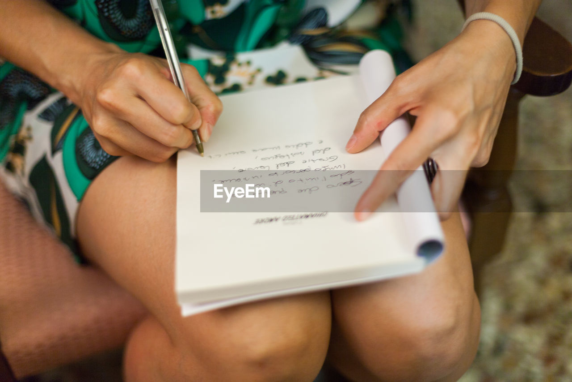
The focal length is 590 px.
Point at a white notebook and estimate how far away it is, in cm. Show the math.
Location: (292, 234)
Edges: (177, 252), (420, 172)
Size in pixels = sqrt((420 - 177)^2 + (252 - 172)^2) = 256 px
Real size: about 15.1 cm
Distance from the camera = focal length * real size / size in pixels = 590 * 15.1 / 256 = 34.8 cm
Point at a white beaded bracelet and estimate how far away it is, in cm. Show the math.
Location: (508, 32)
Edges: (482, 12), (522, 72)
Size in pixels = sqrt((522 - 482)^2 + (72 - 12)^2) = 72 px
Real size: about 4.8 cm
Distance from the camera = focal length * real size / size in pixels = 590 * 4.8 / 72 = 39.3 cm
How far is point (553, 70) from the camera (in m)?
0.408
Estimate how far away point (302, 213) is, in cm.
35.5
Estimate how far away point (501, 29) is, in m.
0.388
